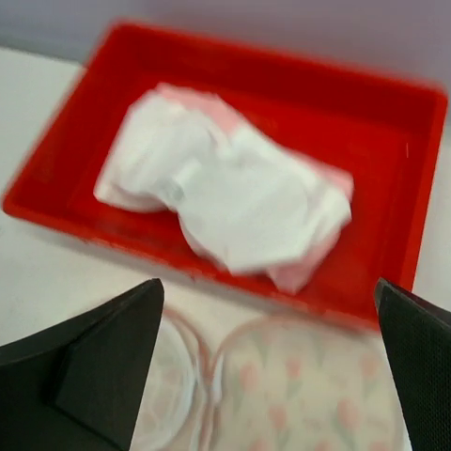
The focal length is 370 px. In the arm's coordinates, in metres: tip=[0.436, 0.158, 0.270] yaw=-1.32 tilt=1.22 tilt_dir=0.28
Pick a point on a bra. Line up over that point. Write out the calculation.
Bra: at (229, 193)
Where the gripper would land: (291, 330)
Offset right in the image: about -0.058 m
Offset up in the image: about 0.132 m
Image right, in the arm's axes = (cos(yaw), sin(yaw)) = (cos(-1.32), sin(-1.32)) = (0.248, -0.969)
Image up, in the arm's axes = (-sin(yaw), cos(yaw)) = (0.969, 0.248)
Move = offset right * image right + offset up * image up = -0.058 * (0.248, -0.969) + 0.132 * (0.969, 0.248) = (0.114, 0.089) m
Goal = tip + move = (0.436, 0.158) + (0.114, 0.089) = (0.550, 0.247) m
Distance to move = sqrt(0.114^2 + 0.089^2) = 0.145 m
Lined up before moving (within 0.02 m)? 0.145 >= 0.02, so no
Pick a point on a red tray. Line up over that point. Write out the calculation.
Red tray: at (412, 169)
Where the gripper would land: (291, 330)
Offset right in the image: about 0.141 m
Offset up in the image: about 0.170 m
Image right, in the arm's axes = (cos(yaw), sin(yaw)) = (cos(-1.32), sin(-1.32)) = (0.248, -0.969)
Image up, in the arm's axes = (-sin(yaw), cos(yaw)) = (0.969, 0.248)
Move = offset right * image right + offset up * image up = 0.141 * (0.248, -0.969) + 0.170 * (0.969, 0.248) = (0.200, -0.094) m
Goal = tip + move = (0.436, 0.158) + (0.200, -0.094) = (0.636, 0.064) m
Distance to move = sqrt(0.200^2 + (-0.094)^2) = 0.221 m
Lined up before moving (within 0.02 m)? 0.221 >= 0.02, so no
